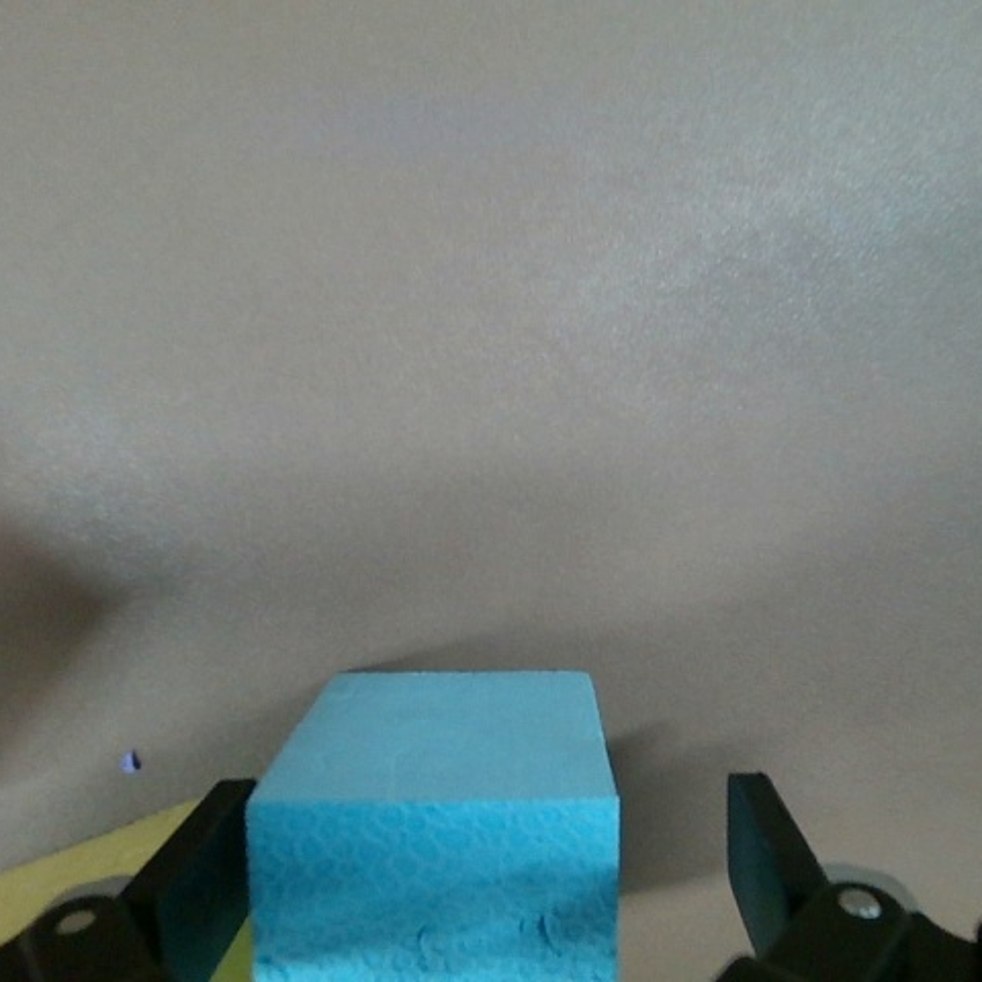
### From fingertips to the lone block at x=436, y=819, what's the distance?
About 43 millimeters from the lone block at x=436, y=819.

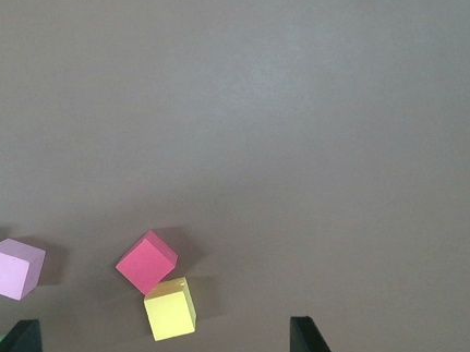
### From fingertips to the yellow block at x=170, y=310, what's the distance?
About 449 millimeters from the yellow block at x=170, y=310.

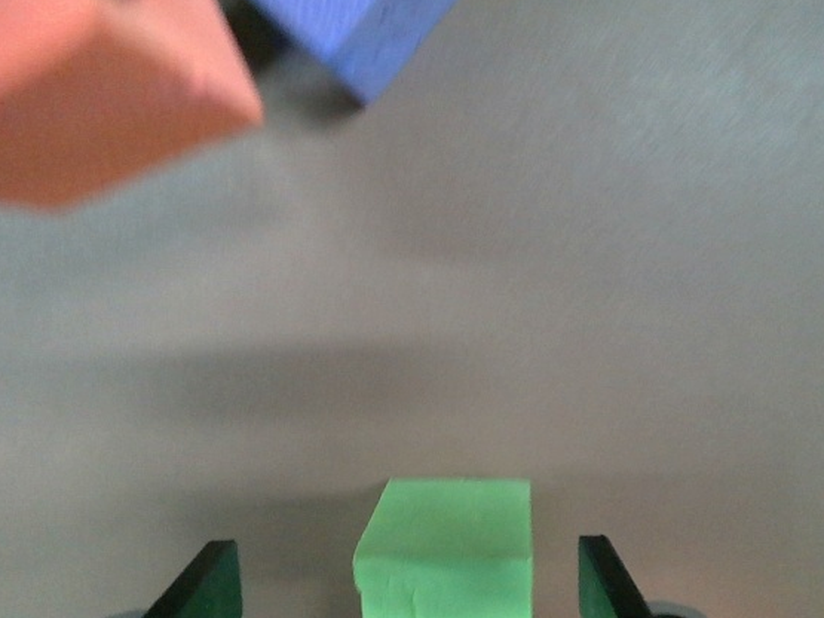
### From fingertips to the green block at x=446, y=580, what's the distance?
About 28 millimeters from the green block at x=446, y=580.

